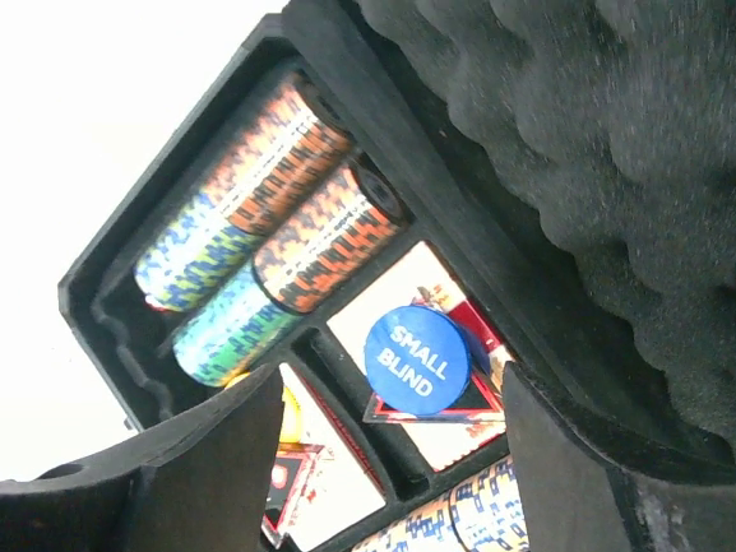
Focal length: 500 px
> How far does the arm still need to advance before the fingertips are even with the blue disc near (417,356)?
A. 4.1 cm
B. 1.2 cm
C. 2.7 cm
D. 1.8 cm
A.
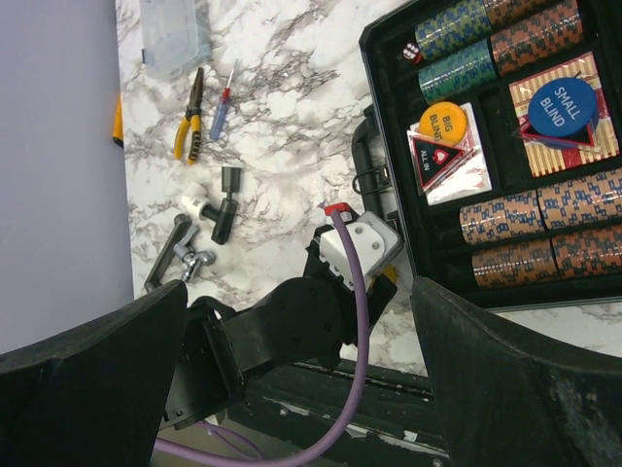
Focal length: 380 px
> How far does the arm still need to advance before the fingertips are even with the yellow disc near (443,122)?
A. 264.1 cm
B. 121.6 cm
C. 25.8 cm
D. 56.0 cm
C.
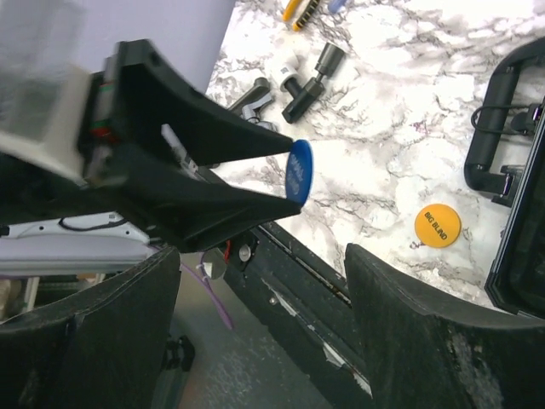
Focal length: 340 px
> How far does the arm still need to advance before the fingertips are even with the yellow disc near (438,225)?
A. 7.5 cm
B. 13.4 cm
B.
